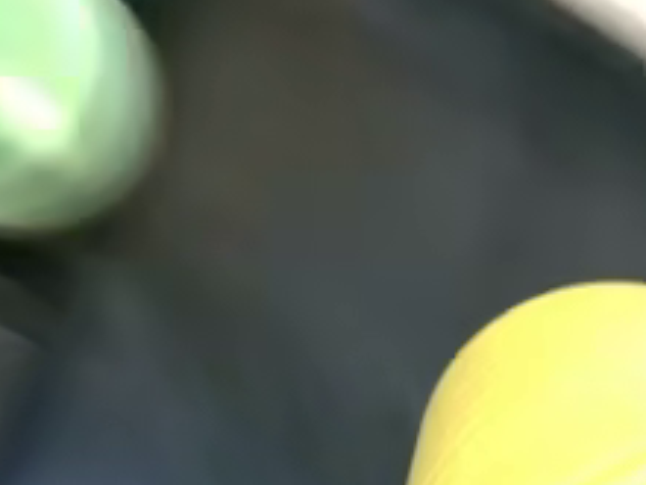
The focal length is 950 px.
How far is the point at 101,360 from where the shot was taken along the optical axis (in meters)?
0.338

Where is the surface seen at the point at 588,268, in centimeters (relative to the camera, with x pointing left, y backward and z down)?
(-12.3, -43.7, 1.3)

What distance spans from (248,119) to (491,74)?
0.369ft

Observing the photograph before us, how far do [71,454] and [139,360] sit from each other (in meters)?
0.041

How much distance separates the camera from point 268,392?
36.0cm

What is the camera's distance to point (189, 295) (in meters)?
0.356

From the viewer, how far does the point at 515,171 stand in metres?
0.424

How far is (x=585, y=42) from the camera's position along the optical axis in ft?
1.341

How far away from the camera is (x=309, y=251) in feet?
1.249

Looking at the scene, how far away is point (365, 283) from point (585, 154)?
0.124m

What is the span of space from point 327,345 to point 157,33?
0.137 meters

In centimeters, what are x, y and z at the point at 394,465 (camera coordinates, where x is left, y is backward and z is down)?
(-2.9, -37.3, 8.9)

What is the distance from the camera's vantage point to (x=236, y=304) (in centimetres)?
36.3

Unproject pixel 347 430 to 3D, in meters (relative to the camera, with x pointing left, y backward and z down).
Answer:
(-0.010, -0.369, 0.074)

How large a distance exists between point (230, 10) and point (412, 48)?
0.262 ft

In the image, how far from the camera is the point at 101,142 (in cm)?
30.8

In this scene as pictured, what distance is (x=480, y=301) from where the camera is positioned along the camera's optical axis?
16.07 inches

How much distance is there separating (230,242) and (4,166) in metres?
0.102
